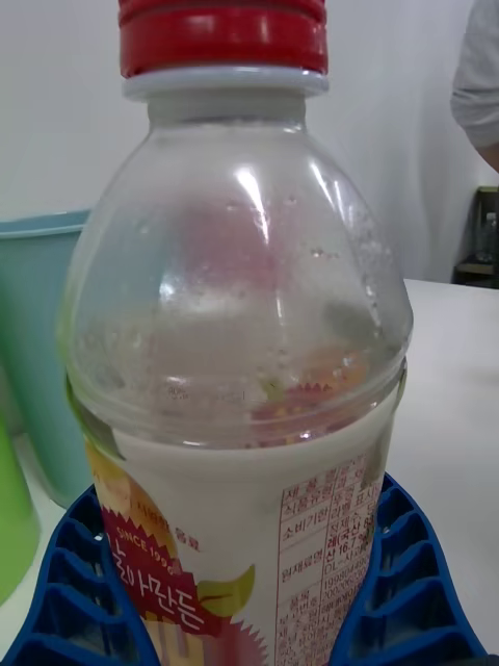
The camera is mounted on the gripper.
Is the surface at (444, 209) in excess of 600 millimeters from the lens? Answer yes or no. yes
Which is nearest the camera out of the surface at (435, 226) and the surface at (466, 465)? the surface at (466, 465)
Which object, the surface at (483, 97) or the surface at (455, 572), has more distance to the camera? the surface at (483, 97)
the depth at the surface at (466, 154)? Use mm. 1227 millimeters
